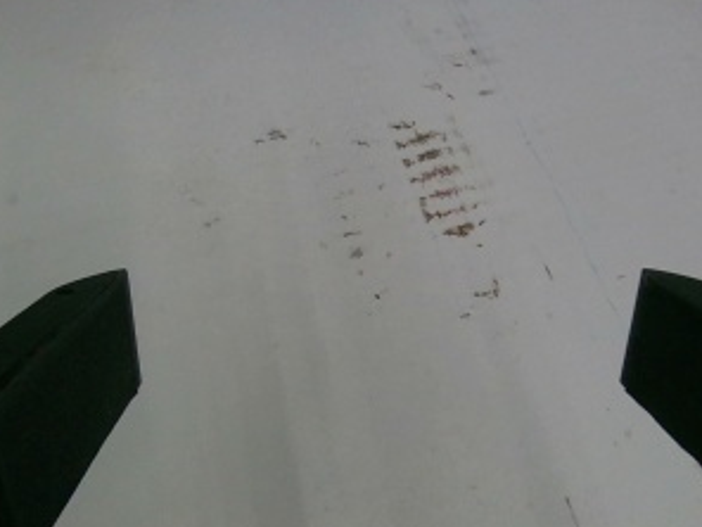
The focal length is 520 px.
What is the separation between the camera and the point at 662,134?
1.018 ft

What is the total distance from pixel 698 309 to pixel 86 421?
0.09 metres

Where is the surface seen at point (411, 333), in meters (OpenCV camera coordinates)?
(0.026, 0.031, 0.229)

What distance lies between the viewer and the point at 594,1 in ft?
1.16

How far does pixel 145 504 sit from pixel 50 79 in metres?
0.20

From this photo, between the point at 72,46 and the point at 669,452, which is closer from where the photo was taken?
the point at 669,452

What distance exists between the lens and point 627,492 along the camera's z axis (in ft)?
0.71

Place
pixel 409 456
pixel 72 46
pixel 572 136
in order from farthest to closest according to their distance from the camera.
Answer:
1. pixel 572 136
2. pixel 72 46
3. pixel 409 456

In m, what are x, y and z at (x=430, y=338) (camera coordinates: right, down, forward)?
(0.035, 0.033, 0.229)

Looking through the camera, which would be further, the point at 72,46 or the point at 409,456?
the point at 72,46

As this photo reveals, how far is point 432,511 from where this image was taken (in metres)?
0.20

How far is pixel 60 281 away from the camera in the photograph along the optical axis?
209 mm

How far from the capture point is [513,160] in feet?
0.92

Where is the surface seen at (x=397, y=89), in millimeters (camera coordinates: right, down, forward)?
(25, -97, 286)

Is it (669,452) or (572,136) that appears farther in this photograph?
(572,136)

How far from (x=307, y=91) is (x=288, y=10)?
0.06 meters

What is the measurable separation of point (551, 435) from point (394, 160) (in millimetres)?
147

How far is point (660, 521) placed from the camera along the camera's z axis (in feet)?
0.71

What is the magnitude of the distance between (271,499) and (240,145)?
16.0 cm

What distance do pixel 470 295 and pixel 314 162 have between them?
9.9 cm

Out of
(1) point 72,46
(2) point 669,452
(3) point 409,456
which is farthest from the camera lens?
(1) point 72,46

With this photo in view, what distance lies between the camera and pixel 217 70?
0.27m

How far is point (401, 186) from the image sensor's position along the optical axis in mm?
260
